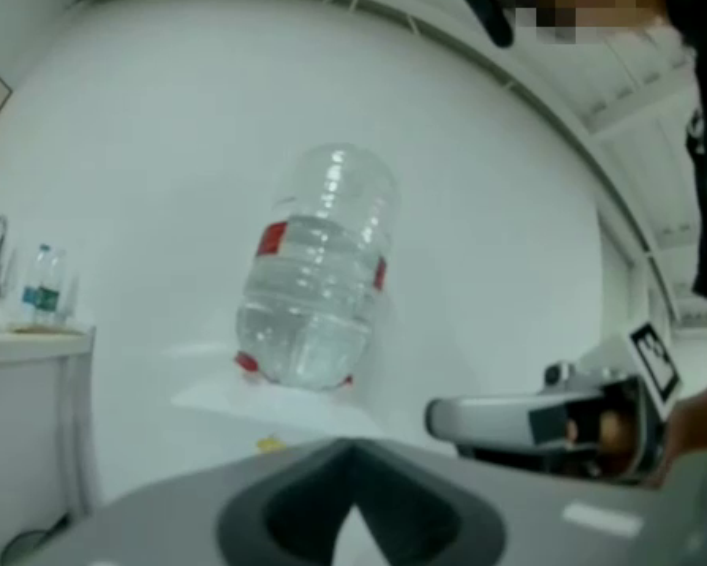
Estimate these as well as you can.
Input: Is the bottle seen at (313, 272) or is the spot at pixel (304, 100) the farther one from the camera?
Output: the spot at pixel (304, 100)
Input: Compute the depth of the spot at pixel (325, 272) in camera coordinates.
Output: about 35.5 cm
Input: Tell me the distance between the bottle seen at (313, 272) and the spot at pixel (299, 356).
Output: about 12.6 cm
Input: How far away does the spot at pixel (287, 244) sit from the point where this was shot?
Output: about 36.0 cm
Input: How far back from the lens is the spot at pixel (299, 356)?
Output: about 33.6 cm
